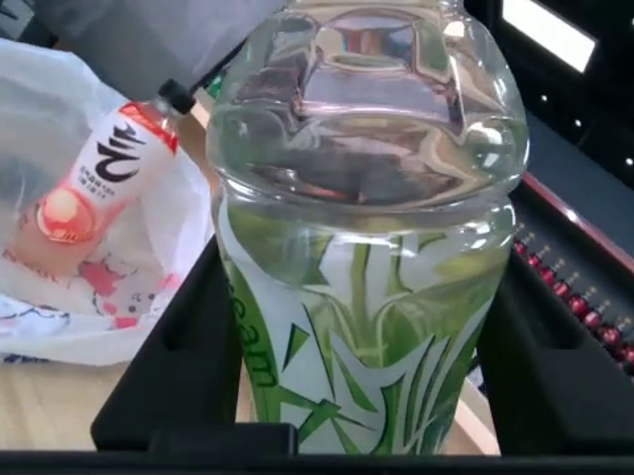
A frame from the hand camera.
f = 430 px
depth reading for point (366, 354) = 8.3 cm.
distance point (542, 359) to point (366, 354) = 3.2 cm.
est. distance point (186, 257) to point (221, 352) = 38.1 cm.
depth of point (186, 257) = 44.4 cm.
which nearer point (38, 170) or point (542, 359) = Point (542, 359).
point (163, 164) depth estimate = 38.4 cm.
